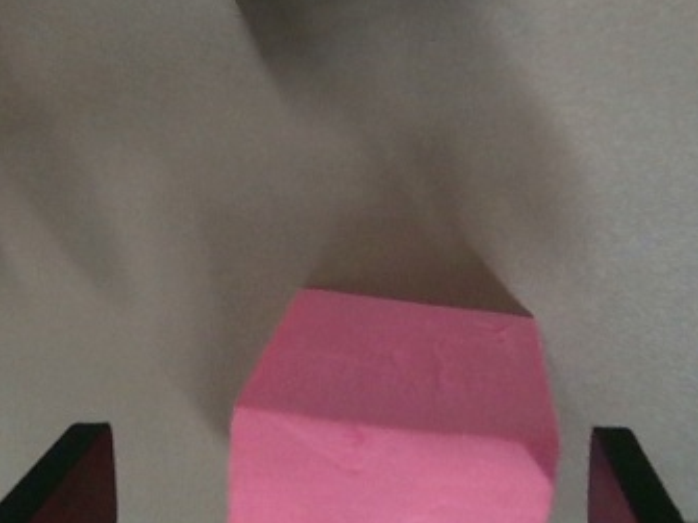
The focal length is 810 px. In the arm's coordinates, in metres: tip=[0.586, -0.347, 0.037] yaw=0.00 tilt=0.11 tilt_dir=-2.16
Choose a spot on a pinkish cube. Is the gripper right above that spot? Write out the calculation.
Pinkish cube: at (394, 492)
Where the gripper would land: (351, 472)
Offset right in the image ≈ 0.011 m
Offset up in the image ≈ 0.009 m (measured in the arm's xy plane; from this camera angle, the point appears below the landing spot)
Image right, in the arm's axes = (cos(yaw), sin(yaw)) = (cos(0.00), sin(0.00)) = (1.000, 0.000)
Image up, in the arm's axes = (-sin(yaw), cos(yaw)) = (0.000, 1.000)
Move = offset right * image right + offset up * image up = 0.011 * (1.000, 0.000) + 0.009 * (0.000, 1.000) = (0.011, 0.009) m
Goal = tip + move = (0.586, -0.347) + (0.011, 0.009) = (0.597, -0.338) m
Length of the move = sqrt(0.011^2 + 0.009^2) = 0.014 m
Lined up (within 0.02 m)? 0.014 < 0.02, so yes
